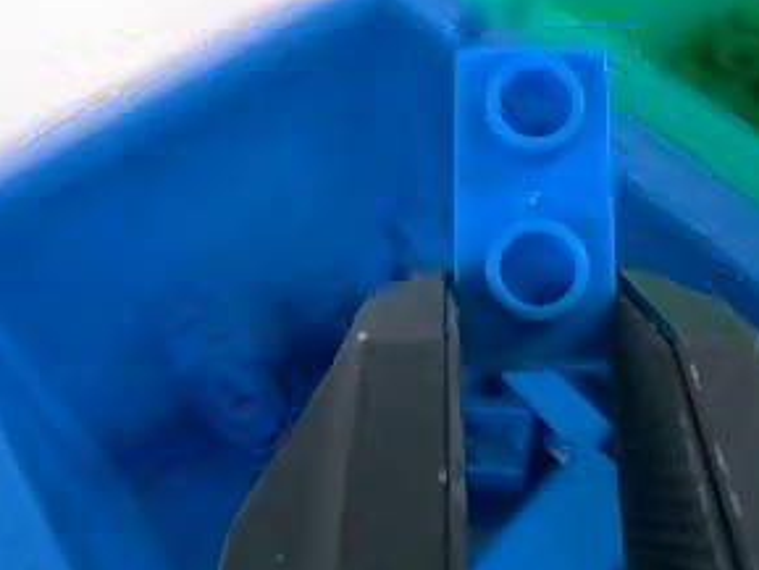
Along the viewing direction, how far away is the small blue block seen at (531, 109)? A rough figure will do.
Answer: ~4in
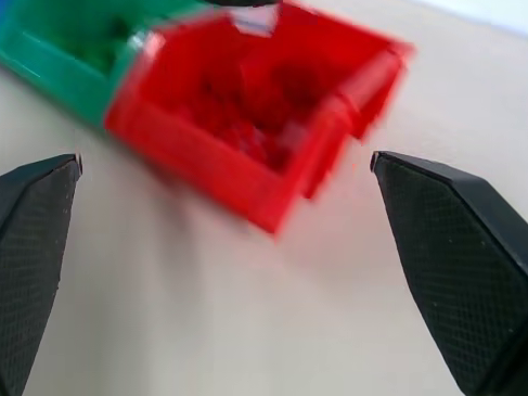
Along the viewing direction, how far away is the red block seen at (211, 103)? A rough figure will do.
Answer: ~12in
